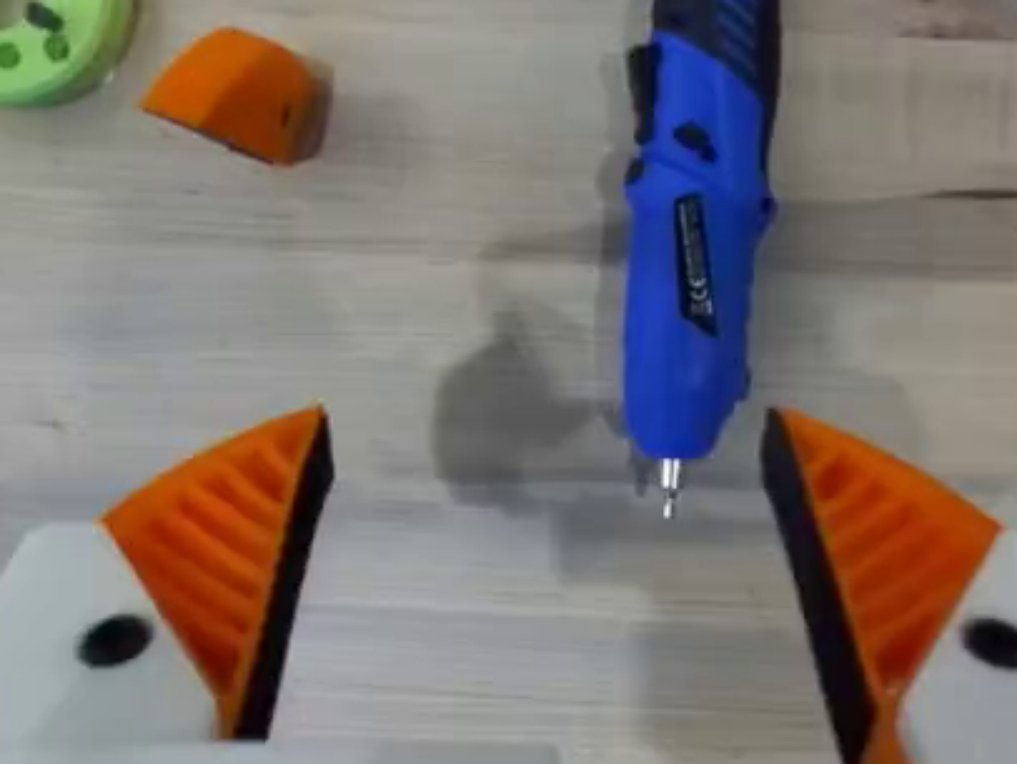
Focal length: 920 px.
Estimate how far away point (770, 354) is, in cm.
36.9
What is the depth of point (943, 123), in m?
0.357
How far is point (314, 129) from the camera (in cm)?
36.2
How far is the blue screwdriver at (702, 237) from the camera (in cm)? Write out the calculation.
True size ≈ 4.6 cm
Endpoints: (633, 236), (761, 238)
Apparent size = √((761 − 633)² + (238 − 236)²) = 128 px
Distance = focal length × true size ÷ apparent size = 920 × 4.6 ÷ 128 = 33.1 cm
